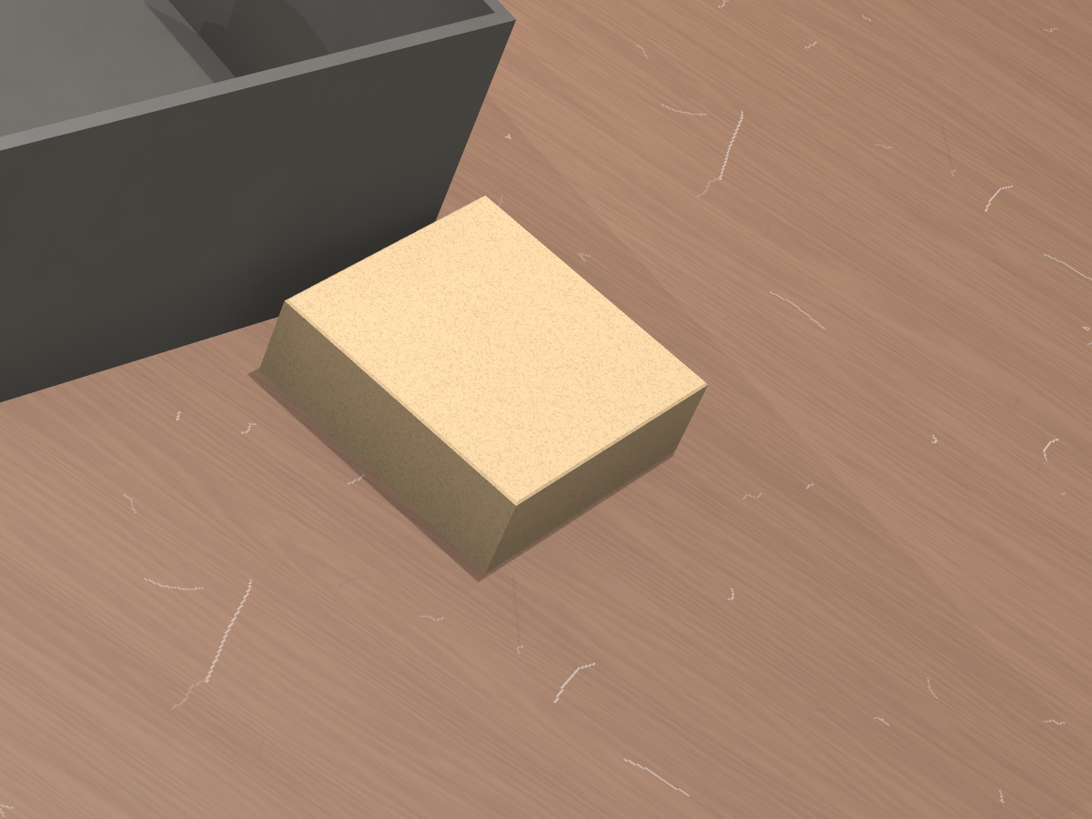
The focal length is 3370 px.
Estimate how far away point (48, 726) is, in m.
1.010
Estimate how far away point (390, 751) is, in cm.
104.6
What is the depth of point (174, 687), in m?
1.036
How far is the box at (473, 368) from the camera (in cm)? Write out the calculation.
Real size ≈ 11.6 cm
Edges: (356, 263), (611, 492)
Size in the image = √((611 − 356)² + (492 − 263)²) = 343 px
Depth = focal length × real size ÷ size in the image = 3370 × 11.6 ÷ 343 = 114.0 cm
